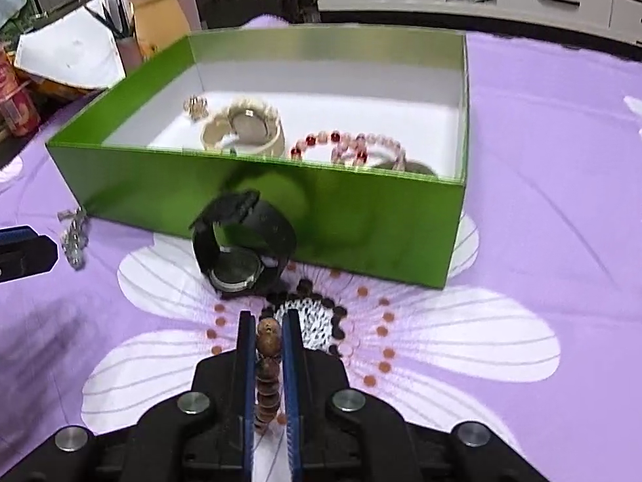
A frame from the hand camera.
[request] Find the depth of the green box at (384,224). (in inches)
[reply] 7.4 inches
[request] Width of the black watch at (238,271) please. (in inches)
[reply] 2.1 inches
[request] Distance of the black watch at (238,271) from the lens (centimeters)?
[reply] 23.3 centimeters
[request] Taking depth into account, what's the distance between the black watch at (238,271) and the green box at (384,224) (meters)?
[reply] 0.090 meters
